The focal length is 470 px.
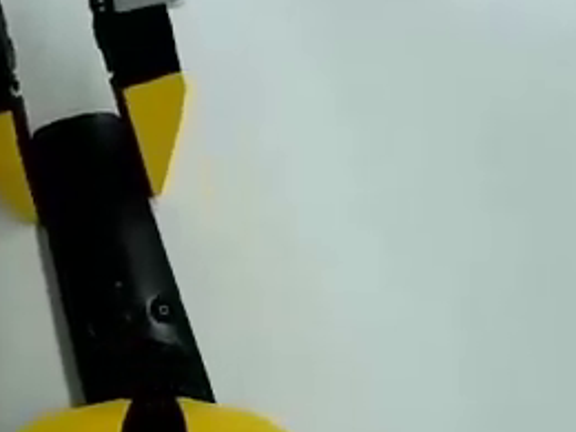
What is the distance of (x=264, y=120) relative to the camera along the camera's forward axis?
0.203m

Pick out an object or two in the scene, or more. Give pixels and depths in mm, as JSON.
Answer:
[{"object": "white table", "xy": [490, 191], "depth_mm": 213}, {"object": "remote control", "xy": [114, 280], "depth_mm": 139}]

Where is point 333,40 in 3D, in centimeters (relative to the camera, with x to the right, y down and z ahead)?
(2.8, -9.3, 24.1)

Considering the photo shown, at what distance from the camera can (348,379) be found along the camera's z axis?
157mm

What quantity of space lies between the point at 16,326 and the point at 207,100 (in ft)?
0.411

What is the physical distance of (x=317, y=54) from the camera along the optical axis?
0.764ft

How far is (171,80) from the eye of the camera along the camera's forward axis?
14.0 centimetres

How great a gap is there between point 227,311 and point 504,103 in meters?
0.201

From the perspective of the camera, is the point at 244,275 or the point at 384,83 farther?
the point at 384,83

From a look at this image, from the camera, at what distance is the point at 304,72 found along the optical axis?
0.224m

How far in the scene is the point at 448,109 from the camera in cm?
23.4

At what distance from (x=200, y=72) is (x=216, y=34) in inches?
1.21

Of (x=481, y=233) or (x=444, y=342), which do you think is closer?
(x=444, y=342)

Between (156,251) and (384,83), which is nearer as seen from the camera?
(156,251)

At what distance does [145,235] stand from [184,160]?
4.5 centimetres

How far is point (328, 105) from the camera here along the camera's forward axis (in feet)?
0.709

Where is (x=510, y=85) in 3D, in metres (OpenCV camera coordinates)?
(0.144, -0.076, 0.261)

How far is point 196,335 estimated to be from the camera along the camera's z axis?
0.498 ft
